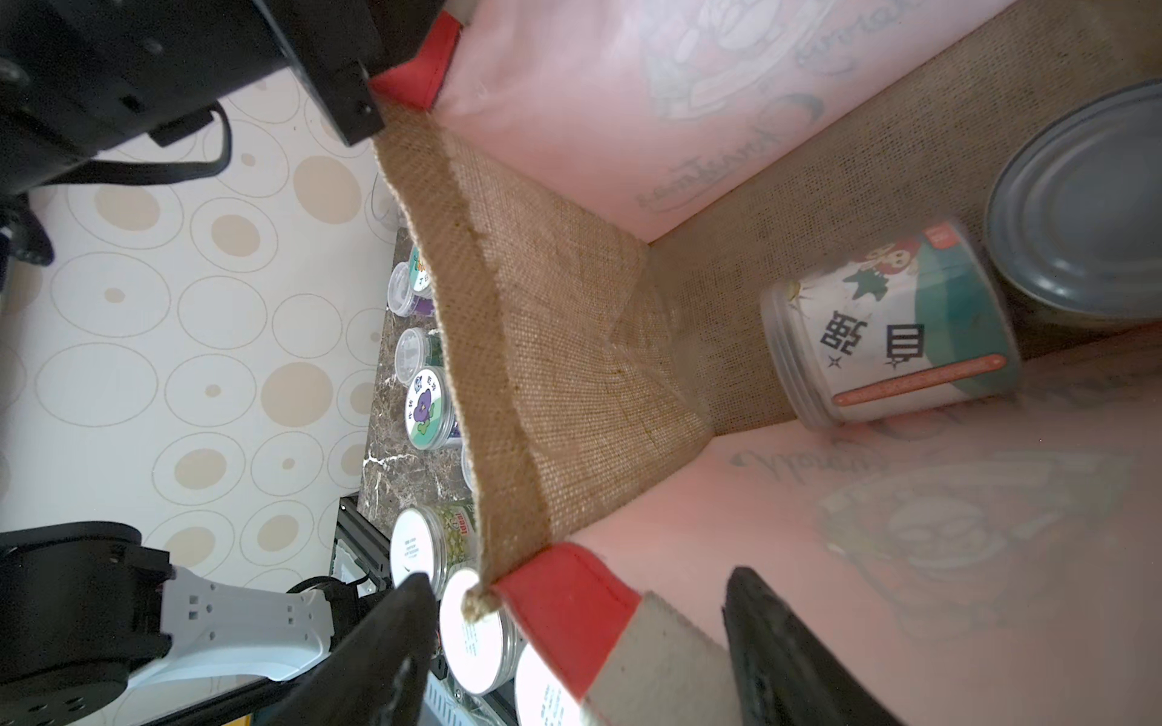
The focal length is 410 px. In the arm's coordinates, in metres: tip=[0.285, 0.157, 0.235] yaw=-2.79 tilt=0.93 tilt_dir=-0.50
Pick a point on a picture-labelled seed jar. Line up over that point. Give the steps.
Picture-labelled seed jar: pixel (893, 327)
Spot straight below the gripper: (811, 498)
Offset right in the image ~ 0.057 m
Offset up in the image ~ 0.080 m
Image right, in the arm's axes = (cos(yaw), sin(yaw)) = (cos(-2.79), sin(-2.79)) = (-0.939, -0.344)
Image up, in the arm's axes = (-sin(yaw), cos(yaw)) = (0.344, -0.939)
Move = offset right * image right + offset up * image up = 0.057 * (-0.939, -0.344) + 0.080 * (0.344, -0.939) = (-0.026, -0.095) m
Target = tip + move = (0.285, 0.157) + (-0.026, -0.095) = (0.259, 0.062) m
Distance to move = sqrt((-0.026)**2 + (-0.095)**2) = 0.098 m
Lined up to begin with (within 0.02 m)? 0.098 >= 0.02, so no
